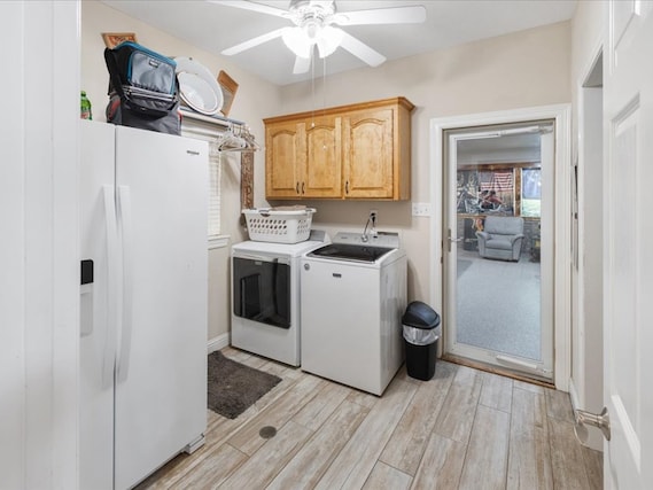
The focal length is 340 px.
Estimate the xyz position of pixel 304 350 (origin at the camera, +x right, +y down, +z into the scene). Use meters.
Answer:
(-0.18, 0.84, 2.72)

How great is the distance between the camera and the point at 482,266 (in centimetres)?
295

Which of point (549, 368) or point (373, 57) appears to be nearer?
point (373, 57)

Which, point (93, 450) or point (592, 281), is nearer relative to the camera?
point (93, 450)

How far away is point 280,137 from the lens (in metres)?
3.31

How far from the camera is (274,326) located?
2833mm

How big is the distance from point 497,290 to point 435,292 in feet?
1.79

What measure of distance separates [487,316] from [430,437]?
1444 mm

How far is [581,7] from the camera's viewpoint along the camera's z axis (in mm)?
2071

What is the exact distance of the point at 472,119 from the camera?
8.94 ft

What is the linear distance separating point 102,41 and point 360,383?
9.51 ft

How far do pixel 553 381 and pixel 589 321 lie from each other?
0.91 meters

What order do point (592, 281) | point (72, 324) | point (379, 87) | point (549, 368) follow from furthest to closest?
point (379, 87)
point (549, 368)
point (592, 281)
point (72, 324)

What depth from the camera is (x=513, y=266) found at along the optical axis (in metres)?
2.81

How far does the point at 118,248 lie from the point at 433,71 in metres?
2.71

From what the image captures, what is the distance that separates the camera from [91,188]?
1310 millimetres

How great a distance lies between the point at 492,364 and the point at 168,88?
3014mm

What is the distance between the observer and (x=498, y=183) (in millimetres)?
2751

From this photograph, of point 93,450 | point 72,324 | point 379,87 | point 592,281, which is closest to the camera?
point 72,324

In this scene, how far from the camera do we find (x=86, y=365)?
1.33m

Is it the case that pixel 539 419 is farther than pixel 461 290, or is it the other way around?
pixel 461 290

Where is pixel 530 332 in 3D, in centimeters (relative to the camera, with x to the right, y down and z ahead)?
(164, 70, 280)

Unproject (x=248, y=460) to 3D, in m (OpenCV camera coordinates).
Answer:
(-0.41, 1.14, 1.78)
